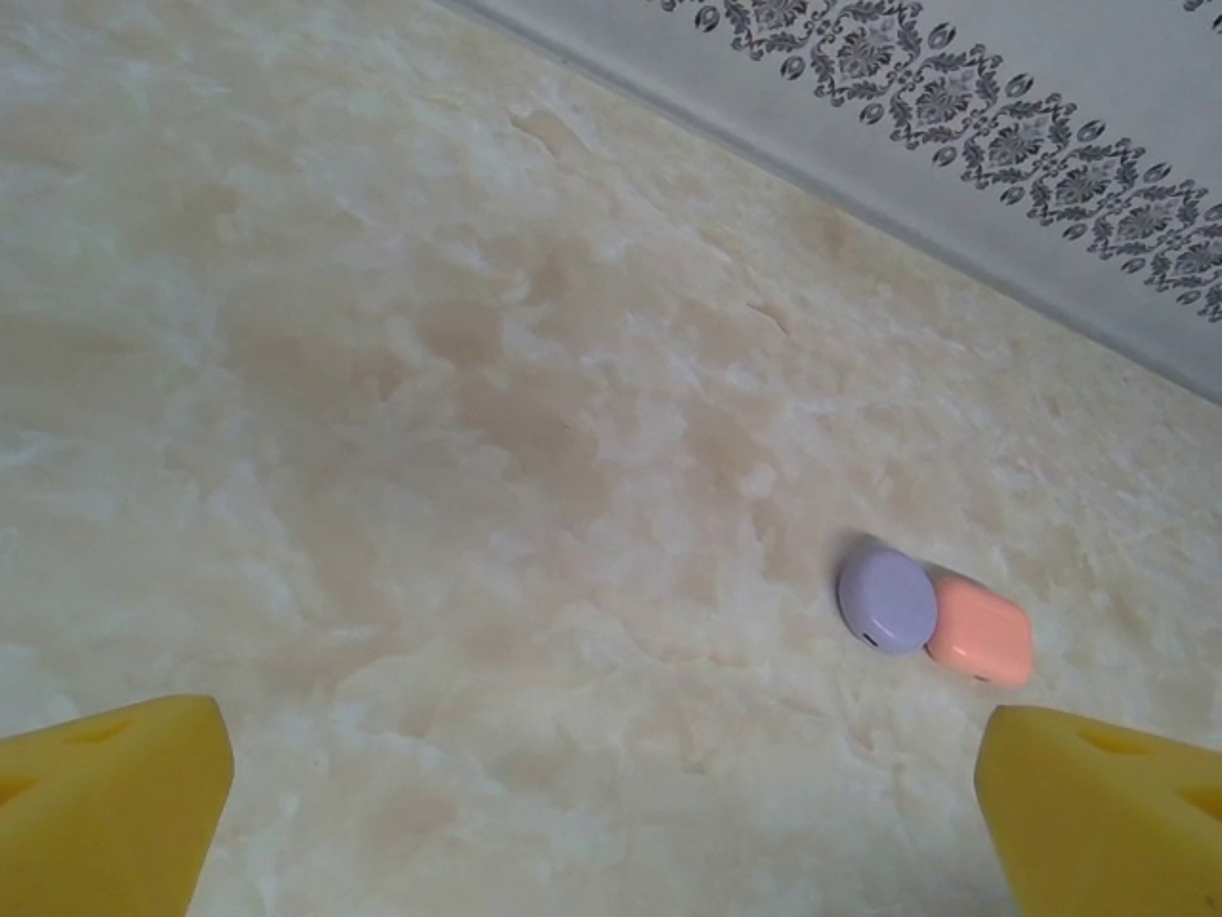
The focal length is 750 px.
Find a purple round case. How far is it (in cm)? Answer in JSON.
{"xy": [884, 591], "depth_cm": 34.0}
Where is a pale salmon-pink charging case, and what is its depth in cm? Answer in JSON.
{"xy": [982, 635], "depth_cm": 35.3}
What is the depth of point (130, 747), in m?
0.07
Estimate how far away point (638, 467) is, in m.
0.34
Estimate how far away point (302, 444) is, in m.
0.28
